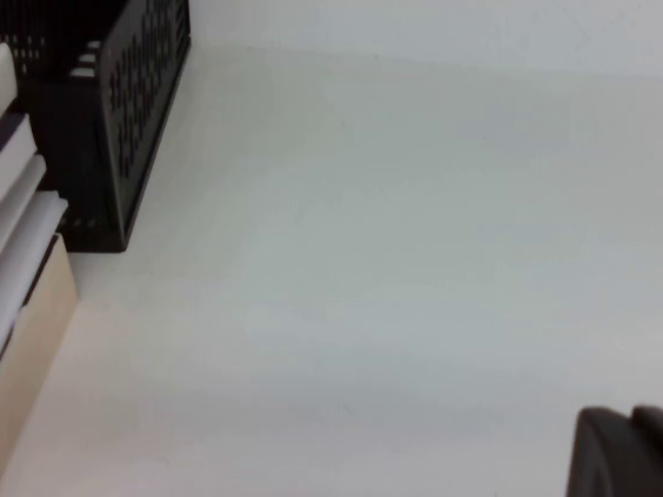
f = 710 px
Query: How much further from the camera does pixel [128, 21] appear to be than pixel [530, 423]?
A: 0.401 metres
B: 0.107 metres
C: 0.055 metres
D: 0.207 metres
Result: C: 0.055 metres
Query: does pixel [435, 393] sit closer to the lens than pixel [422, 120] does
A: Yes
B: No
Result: A: Yes
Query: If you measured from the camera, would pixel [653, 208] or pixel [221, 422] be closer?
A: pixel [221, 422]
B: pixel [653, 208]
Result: A: pixel [221, 422]
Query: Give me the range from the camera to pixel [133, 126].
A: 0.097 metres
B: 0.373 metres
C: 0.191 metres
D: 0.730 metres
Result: B: 0.373 metres
